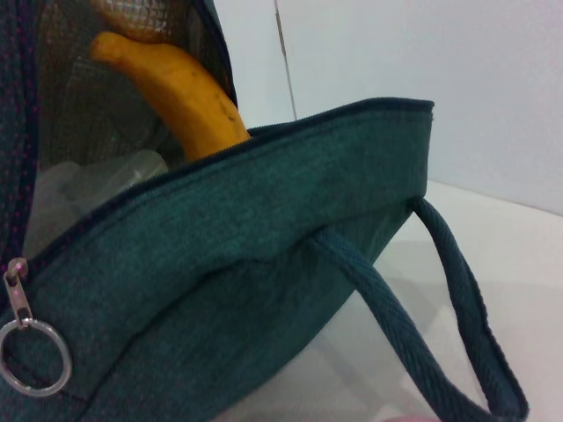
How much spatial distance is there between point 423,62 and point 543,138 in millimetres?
113

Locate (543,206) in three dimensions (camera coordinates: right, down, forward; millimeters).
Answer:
(196, -5, 412)

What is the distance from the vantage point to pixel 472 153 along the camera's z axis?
1.440 feet

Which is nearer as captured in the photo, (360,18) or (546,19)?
(546,19)

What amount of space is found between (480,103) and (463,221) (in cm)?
9.2

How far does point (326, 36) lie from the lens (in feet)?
1.703

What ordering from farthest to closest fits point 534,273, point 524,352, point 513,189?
point 513,189
point 534,273
point 524,352

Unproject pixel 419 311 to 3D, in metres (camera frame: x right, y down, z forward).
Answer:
(0.086, 0.065, 0.351)

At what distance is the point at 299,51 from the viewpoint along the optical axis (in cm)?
56.3

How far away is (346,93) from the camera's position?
530 millimetres

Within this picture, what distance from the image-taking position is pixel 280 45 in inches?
23.06

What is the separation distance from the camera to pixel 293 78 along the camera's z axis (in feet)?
1.937

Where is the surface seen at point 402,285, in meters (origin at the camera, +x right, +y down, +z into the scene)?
(0.081, 0.051, 0.377)

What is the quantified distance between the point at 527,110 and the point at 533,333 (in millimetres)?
165

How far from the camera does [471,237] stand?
404mm

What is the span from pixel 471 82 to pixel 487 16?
51 millimetres

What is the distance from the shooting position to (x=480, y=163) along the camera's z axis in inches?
17.23

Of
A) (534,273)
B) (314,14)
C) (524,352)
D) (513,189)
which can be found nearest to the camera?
(524,352)

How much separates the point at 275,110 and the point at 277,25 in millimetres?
104

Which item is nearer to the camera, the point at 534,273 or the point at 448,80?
the point at 534,273

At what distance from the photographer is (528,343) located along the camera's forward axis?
1.003ft

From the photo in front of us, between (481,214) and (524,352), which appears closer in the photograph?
(524,352)

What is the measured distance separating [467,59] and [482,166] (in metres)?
0.088
